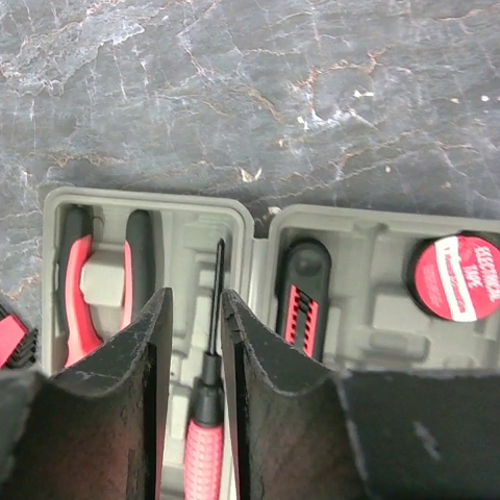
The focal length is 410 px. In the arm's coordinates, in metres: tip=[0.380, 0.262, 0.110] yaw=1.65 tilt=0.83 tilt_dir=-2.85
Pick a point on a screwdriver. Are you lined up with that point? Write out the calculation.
Screwdriver: pixel (204, 445)
Spot straight below the gripper: (228, 273)
Error right in the image ≈ -0.014 m
Error up in the image ≈ -0.099 m
Image right, in the arm's axes = (cos(yaw), sin(yaw)) = (cos(1.65), sin(1.65)) = (-0.079, 0.997)
Image up, in the arm's axes = (-sin(yaw), cos(yaw)) = (-0.997, -0.079)
Move = error right × image right + error up × image up = -0.014 × (-0.079, 0.997) + (-0.099) × (-0.997, -0.079) = (0.100, -0.006) m
Goal = tip + move = (0.380, 0.262) + (0.100, -0.006) = (0.480, 0.256) m
Distance to move = √(0.100² + (-0.006)²) = 0.100 m
Lined up (within 0.02 m)? 0.100 ≥ 0.02, so no
